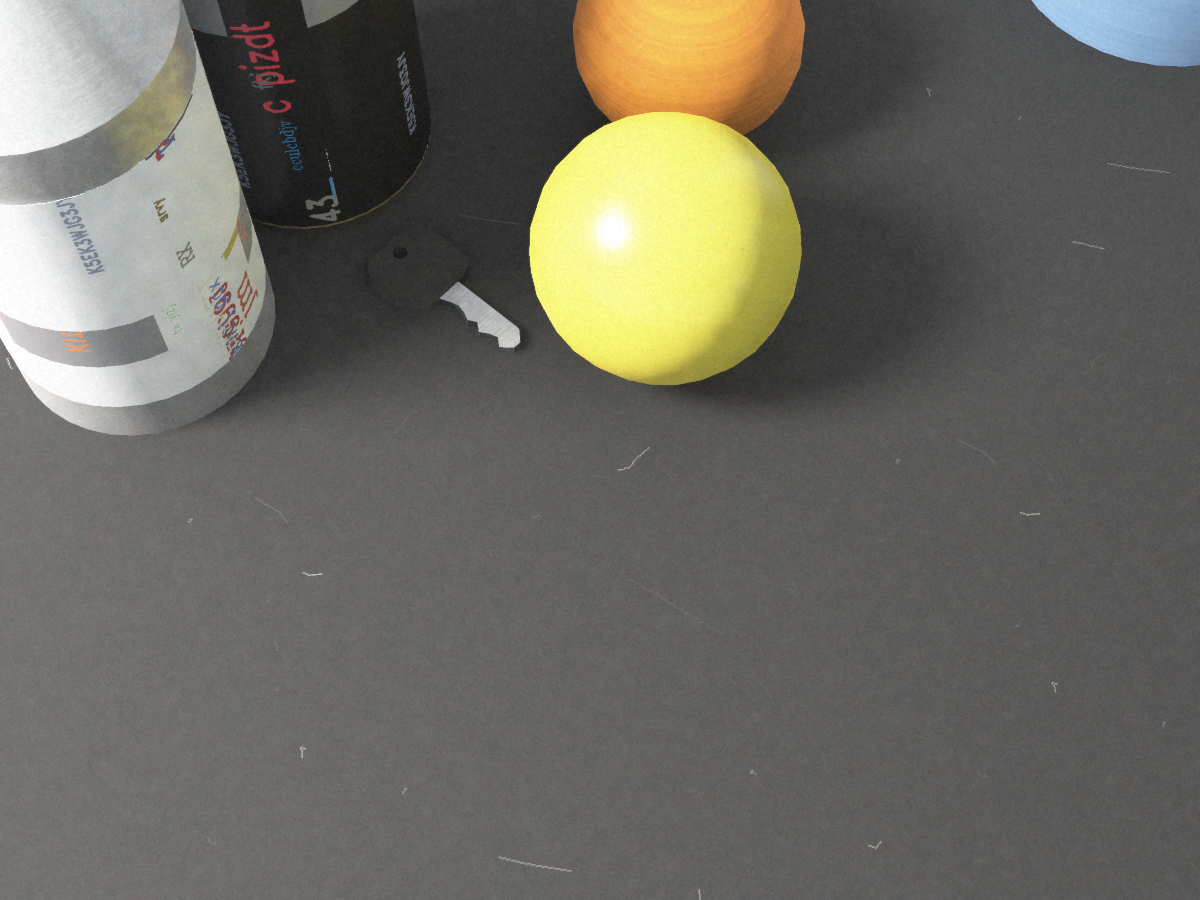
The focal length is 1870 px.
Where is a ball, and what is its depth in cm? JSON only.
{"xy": [665, 248], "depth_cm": 42.7}
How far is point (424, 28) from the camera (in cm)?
53.8
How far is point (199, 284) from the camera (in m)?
0.44
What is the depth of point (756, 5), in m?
0.47
